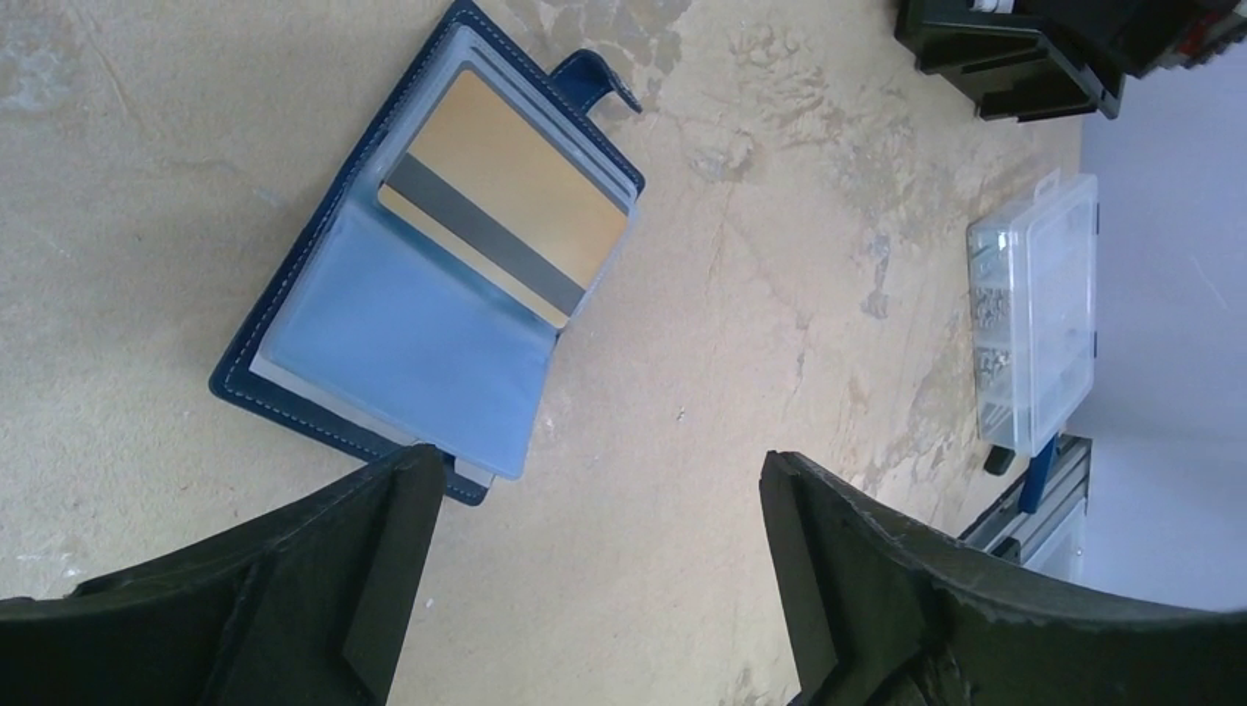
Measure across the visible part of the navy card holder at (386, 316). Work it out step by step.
Real size ≈ 15.9 cm
Opposite edges: (354, 454), (528, 56)
Apparent size = √((528 − 354)² + (454 − 56)²) = 434 px
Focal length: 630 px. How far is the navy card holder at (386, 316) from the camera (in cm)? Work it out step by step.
Depth = focal length × real size / apparent size = 630 × 15.9 / 434 = 23.1 cm
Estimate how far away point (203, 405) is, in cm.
19.4
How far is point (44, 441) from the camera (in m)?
0.173
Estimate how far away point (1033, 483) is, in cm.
62.0
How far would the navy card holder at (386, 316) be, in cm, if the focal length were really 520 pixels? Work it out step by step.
Depth = focal length × real size / apparent size = 520 × 15.9 / 434 = 19.1 cm
